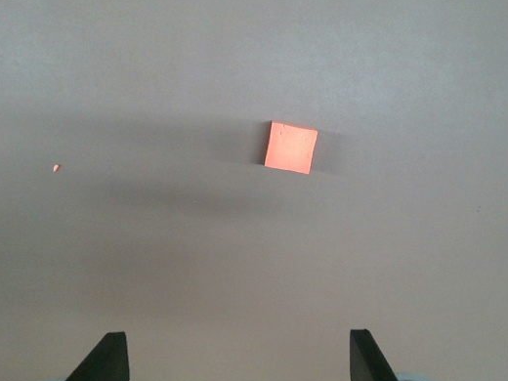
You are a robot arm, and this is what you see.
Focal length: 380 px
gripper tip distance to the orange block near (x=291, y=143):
37.1 centimetres
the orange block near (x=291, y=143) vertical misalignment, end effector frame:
9.4 centimetres up
